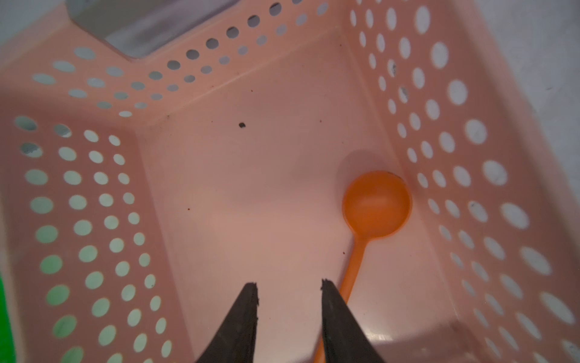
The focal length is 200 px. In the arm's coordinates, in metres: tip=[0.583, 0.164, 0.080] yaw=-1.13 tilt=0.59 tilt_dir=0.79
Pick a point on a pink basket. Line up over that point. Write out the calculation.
Pink basket: pixel (162, 204)
Where the gripper would land: (300, 258)
Offset right in the image: about -0.112 m
Offset up in the image: about 0.035 m
Image right, in the arm's axes = (cos(yaw), sin(yaw)) = (cos(-1.13), sin(-1.13)) = (0.427, -0.904)
Image up, in the arm's axes = (-sin(yaw), cos(yaw)) = (0.904, 0.427)
Move = offset right * image right + offset up * image up = -0.112 * (0.427, -0.904) + 0.035 * (0.904, 0.427) = (-0.016, 0.116) m
Goal = tip + move = (0.583, 0.164) + (-0.016, 0.116) = (0.567, 0.280) m
Distance to move = sqrt((-0.016)^2 + 0.116^2) = 0.117 m
Lined up already (within 0.02 m)? 0.117 >= 0.02, so no
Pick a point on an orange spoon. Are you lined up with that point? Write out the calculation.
Orange spoon: pixel (377, 203)
Where the gripper would land: (300, 258)
Offset right in the image: about 0.050 m
Offset up in the image: about 0.037 m
Image right, in the arm's axes = (cos(yaw), sin(yaw)) = (cos(-1.13), sin(-1.13)) = (0.427, -0.904)
Image up, in the arm's axes = (-sin(yaw), cos(yaw)) = (0.904, 0.427)
Move = offset right * image right + offset up * image up = 0.050 * (0.427, -0.904) + 0.037 * (0.904, 0.427) = (0.055, -0.029) m
Goal = tip + move = (0.583, 0.164) + (0.055, -0.029) = (0.638, 0.135) m
Distance to move = sqrt(0.055^2 + (-0.029)^2) = 0.062 m
Lined up (within 0.02 m)? 0.062 >= 0.02, so no
